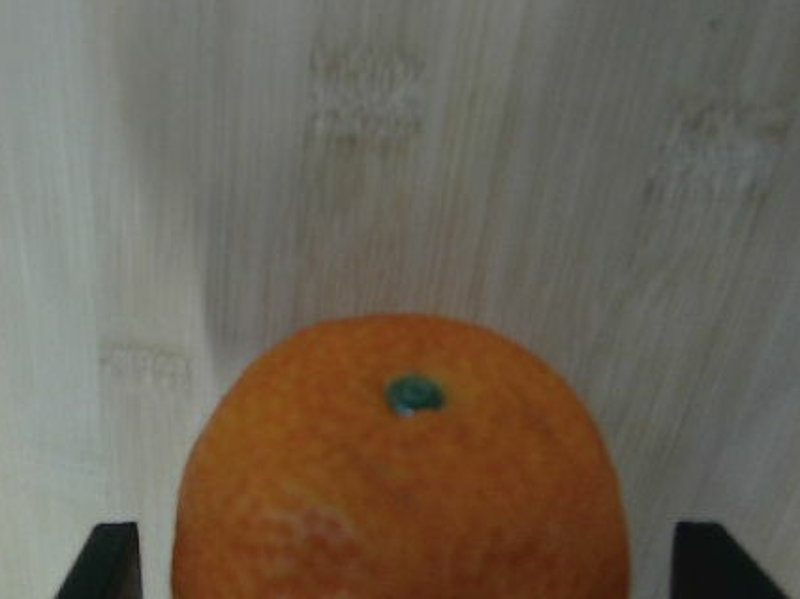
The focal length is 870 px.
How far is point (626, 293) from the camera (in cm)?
14.9
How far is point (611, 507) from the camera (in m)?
0.125
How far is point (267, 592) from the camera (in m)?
0.111
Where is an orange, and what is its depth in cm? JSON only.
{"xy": [404, 530], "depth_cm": 11.0}
